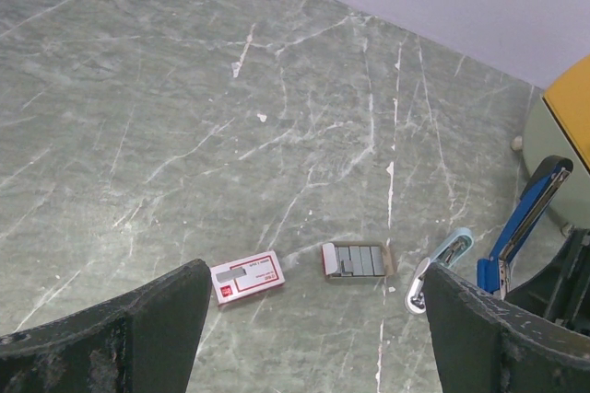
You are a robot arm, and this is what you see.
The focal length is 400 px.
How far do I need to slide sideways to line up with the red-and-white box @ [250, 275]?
Should be 7.6 centimeters to the left.
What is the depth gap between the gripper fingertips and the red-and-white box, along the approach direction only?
Around 12.7 centimeters forward.
